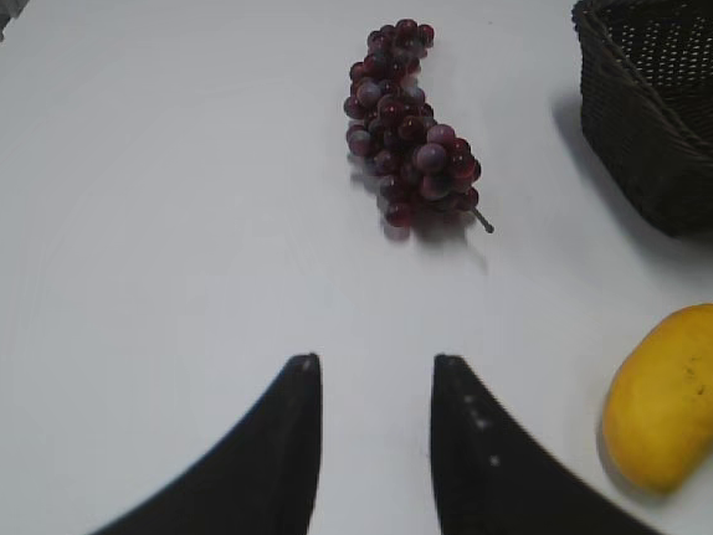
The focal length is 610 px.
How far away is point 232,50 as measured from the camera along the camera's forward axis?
20.35 inches

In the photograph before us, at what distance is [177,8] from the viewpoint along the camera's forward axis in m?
0.551

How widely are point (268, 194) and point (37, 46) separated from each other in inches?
10.53

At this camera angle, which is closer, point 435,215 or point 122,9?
point 435,215

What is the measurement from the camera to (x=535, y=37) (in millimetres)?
539

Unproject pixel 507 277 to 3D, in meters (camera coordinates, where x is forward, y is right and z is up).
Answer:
(0.385, 0.095, -0.006)

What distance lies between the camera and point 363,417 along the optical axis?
332 millimetres

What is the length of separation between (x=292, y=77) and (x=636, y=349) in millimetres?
329

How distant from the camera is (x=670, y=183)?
1.183ft

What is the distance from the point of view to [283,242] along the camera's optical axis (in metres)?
0.398

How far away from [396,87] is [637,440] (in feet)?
0.884

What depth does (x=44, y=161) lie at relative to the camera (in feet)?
1.441

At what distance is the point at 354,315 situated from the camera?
0.367 metres

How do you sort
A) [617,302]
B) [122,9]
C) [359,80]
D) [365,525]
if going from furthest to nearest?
[122,9] > [359,80] > [617,302] > [365,525]

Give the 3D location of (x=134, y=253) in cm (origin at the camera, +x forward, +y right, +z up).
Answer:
(39.3, -14.1, 0.9)

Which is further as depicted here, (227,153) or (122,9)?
(122,9)

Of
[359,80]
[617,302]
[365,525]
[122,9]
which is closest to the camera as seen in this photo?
[365,525]

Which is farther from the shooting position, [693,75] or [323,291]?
[693,75]

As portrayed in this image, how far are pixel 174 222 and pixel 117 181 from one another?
0.060 meters

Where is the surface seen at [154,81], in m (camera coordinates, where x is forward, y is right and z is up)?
(0.492, -0.163, 0.151)

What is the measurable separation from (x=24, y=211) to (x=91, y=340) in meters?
0.119

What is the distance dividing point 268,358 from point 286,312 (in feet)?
0.102

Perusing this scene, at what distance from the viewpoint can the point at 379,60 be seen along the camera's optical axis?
0.442m
